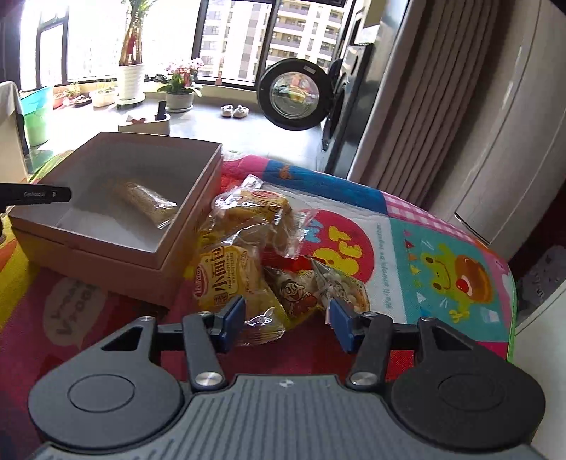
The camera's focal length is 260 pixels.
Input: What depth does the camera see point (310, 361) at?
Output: 204 millimetres
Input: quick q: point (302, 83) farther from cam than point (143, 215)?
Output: yes
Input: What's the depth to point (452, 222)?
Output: 652 millimetres
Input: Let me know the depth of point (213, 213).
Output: 252 millimetres
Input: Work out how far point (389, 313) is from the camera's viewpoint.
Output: 257 millimetres
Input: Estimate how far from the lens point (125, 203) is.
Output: 282 millimetres
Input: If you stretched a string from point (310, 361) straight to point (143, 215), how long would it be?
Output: 238 millimetres
